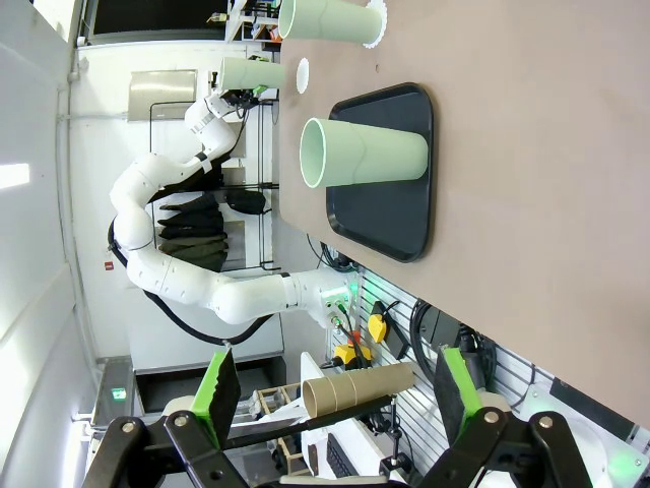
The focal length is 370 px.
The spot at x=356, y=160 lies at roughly 42.5 centimetres from the camera.
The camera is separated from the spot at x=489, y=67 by 35.0 centimetres.
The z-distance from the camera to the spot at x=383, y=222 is 60.0 centimetres.
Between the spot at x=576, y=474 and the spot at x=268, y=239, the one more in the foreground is the spot at x=576, y=474.
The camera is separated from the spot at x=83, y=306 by 392.3 centimetres.
